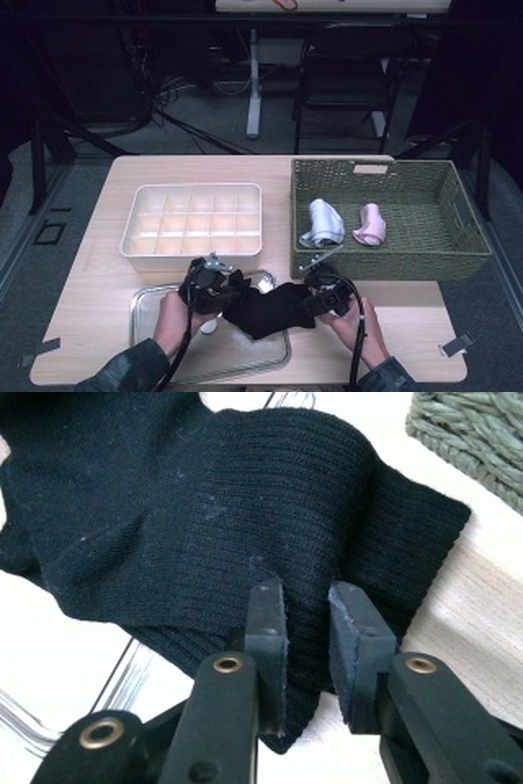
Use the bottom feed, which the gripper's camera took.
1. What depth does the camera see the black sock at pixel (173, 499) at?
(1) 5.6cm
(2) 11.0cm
2
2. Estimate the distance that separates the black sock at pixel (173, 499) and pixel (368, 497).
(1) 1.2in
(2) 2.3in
2
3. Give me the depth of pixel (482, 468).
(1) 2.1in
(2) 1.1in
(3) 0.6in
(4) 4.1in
4
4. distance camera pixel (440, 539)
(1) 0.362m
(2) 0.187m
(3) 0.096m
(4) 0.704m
3
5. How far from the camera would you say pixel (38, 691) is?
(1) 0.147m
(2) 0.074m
1
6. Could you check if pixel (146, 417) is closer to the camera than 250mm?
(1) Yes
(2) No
1
